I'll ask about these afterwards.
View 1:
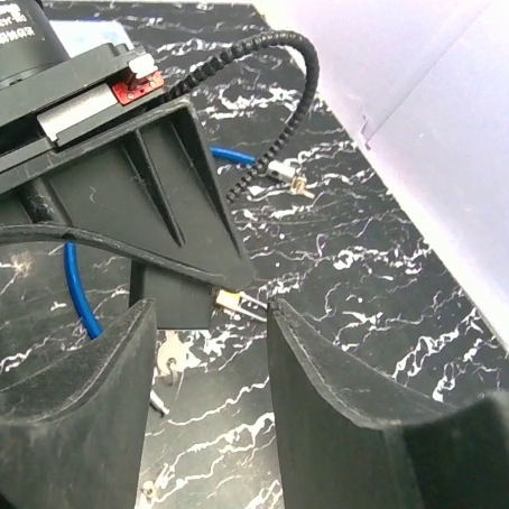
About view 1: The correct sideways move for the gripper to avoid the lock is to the right.
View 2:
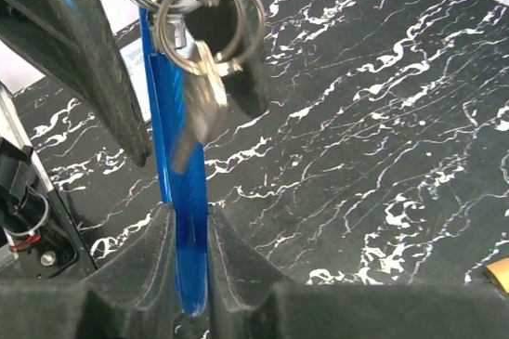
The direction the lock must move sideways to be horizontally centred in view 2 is left.
